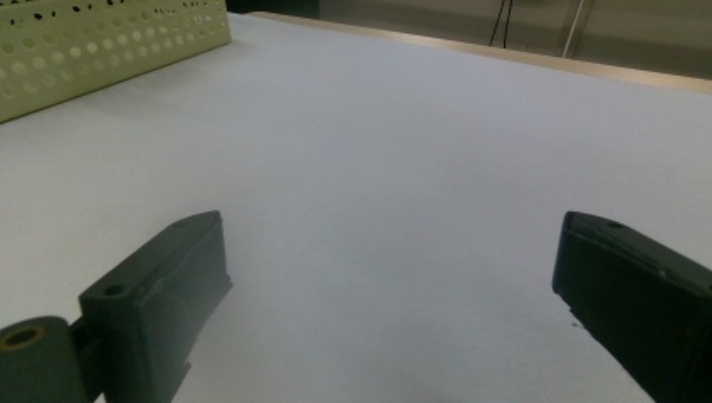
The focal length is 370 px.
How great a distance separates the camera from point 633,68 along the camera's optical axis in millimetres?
1197

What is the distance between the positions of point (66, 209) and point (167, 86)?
186mm

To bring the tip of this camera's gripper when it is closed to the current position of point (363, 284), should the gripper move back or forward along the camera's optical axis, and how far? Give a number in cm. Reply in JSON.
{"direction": "forward", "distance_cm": 6.0}

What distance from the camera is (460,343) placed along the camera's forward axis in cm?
14.9

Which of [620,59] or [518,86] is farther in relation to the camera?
[620,59]

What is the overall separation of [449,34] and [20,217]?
4.812 ft

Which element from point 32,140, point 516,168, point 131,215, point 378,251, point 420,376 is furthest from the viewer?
point 32,140

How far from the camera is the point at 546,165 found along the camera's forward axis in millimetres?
241

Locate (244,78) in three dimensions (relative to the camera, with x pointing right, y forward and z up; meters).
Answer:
(-0.113, 0.371, 0.126)

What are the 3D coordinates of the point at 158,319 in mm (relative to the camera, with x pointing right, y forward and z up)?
(-33, 61, -20)

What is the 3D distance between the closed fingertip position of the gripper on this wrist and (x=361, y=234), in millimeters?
87

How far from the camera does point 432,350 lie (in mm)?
147

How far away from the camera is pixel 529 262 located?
179 mm

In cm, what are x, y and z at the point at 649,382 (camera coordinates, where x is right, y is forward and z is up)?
(5.8, 7.2, -3.6)

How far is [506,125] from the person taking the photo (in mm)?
282

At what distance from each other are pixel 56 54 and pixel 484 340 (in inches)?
15.88

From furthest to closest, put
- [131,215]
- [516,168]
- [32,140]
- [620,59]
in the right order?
[620,59] → [32,140] → [516,168] → [131,215]

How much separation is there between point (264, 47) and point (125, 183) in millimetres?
273

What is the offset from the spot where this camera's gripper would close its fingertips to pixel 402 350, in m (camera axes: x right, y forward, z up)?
(0.010, 0.035, -0.054)

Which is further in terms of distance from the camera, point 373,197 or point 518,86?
point 518,86

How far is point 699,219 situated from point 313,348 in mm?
217

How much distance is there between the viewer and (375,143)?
26.7cm

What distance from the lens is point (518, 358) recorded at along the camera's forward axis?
0.469 feet

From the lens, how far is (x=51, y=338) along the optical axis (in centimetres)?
5.2

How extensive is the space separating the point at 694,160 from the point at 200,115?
0.367m

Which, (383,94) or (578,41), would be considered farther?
(578,41)

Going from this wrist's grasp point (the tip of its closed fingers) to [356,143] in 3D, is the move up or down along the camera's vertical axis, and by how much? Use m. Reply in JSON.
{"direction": "up", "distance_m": 0.049}
